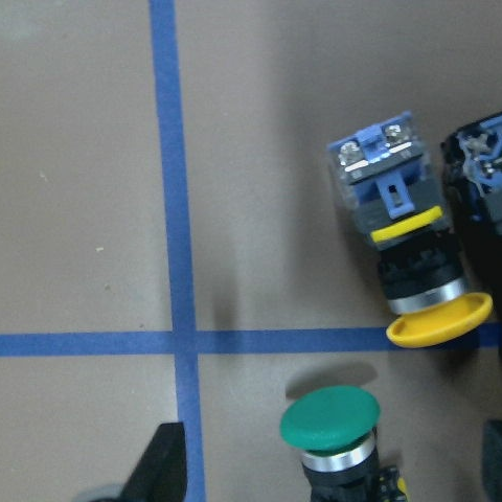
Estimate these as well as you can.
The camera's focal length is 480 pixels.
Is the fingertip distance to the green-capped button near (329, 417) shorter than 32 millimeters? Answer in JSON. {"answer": true}
